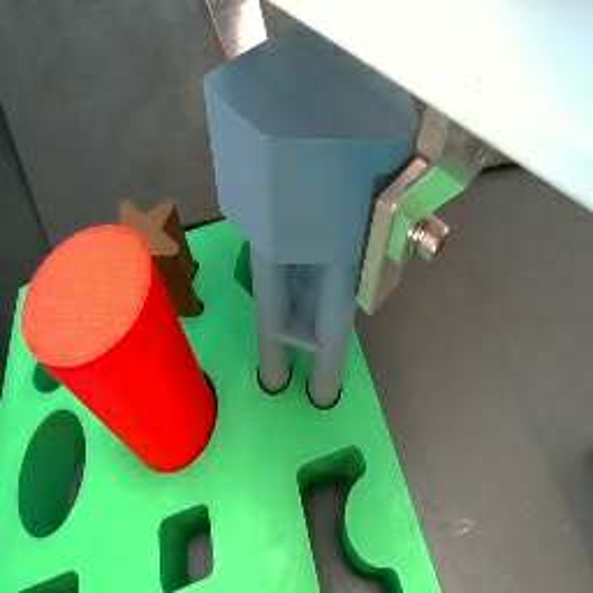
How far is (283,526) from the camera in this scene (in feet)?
0.625

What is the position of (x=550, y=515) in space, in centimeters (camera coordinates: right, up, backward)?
(16.5, -10.3, -22.8)

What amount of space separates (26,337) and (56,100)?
26.5 cm

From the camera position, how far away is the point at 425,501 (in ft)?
0.775

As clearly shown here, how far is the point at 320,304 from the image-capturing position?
7.17 inches

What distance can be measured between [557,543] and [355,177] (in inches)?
8.79

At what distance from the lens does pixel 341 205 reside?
0.135m

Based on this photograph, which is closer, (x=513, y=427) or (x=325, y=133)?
(x=325, y=133)

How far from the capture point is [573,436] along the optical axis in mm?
248

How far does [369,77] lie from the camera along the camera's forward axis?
138 millimetres

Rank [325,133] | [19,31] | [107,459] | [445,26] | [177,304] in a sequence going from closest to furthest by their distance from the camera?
[445,26], [325,133], [107,459], [177,304], [19,31]

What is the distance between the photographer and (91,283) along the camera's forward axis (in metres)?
0.140

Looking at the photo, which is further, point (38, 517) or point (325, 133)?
point (38, 517)

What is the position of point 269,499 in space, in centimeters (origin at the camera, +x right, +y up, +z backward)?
(-1.1, -8.2, -19.7)

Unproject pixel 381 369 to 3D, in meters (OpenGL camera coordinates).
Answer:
(0.070, -0.041, -0.279)

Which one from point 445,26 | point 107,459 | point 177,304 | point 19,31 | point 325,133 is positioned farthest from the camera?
point 19,31

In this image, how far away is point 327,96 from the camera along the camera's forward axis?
0.131m

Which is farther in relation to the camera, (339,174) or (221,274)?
(221,274)

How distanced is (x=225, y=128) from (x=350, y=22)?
6.9cm

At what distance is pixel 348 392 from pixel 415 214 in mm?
123

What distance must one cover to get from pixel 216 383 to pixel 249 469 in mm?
47

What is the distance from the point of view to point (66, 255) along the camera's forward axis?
0.481 feet

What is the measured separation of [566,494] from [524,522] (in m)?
0.033
